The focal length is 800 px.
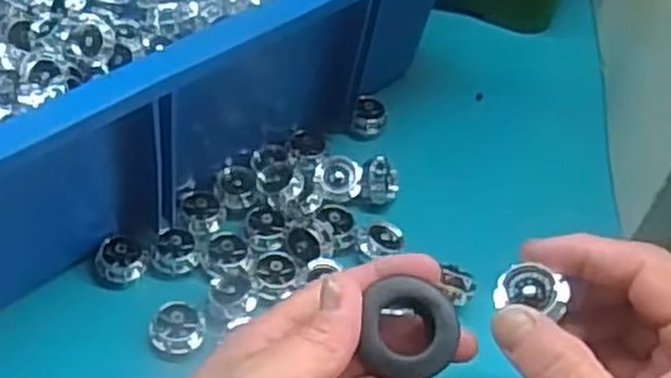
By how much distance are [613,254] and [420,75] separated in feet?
0.816

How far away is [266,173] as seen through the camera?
40.8 centimetres

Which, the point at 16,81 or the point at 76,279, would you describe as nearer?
the point at 76,279

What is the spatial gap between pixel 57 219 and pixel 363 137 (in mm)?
195

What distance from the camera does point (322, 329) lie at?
274 millimetres

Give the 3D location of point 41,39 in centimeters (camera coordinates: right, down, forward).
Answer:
(-16.2, -8.3, 42.9)

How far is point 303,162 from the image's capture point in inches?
17.15

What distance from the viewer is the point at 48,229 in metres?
0.342

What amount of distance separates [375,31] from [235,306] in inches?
6.46

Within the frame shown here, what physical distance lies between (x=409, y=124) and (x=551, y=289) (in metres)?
0.216

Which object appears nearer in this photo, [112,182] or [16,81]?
[112,182]

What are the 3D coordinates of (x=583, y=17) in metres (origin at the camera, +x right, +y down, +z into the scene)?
(0.174, -0.121, 0.592)

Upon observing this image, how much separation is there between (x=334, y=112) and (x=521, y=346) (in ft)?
0.678

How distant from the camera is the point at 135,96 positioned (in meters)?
0.314

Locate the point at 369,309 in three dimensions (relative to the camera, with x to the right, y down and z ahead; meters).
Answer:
(0.012, 0.042, 0.284)

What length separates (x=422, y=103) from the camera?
510mm

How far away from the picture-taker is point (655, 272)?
0.290 metres

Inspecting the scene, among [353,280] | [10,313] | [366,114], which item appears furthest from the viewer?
[366,114]

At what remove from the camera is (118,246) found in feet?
1.229

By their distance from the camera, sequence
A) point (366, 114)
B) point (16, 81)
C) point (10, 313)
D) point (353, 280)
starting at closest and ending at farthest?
point (353, 280), point (10, 313), point (16, 81), point (366, 114)

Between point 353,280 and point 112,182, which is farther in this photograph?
point 112,182

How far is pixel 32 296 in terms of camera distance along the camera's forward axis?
358mm

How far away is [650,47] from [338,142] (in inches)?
7.63
